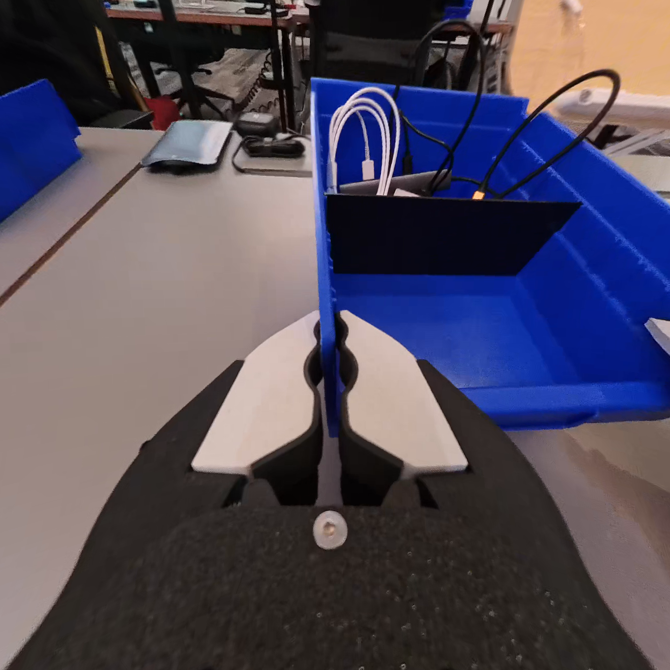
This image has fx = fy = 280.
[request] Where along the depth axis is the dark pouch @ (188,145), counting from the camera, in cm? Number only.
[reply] 46.1
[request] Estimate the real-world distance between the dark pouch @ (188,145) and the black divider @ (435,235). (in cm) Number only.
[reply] 46.0
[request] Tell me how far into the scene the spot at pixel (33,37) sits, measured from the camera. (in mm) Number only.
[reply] 624
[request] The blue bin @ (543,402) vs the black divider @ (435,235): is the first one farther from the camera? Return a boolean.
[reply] false
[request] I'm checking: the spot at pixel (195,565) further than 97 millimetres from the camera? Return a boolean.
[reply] false
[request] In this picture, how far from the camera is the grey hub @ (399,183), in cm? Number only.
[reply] 28.3
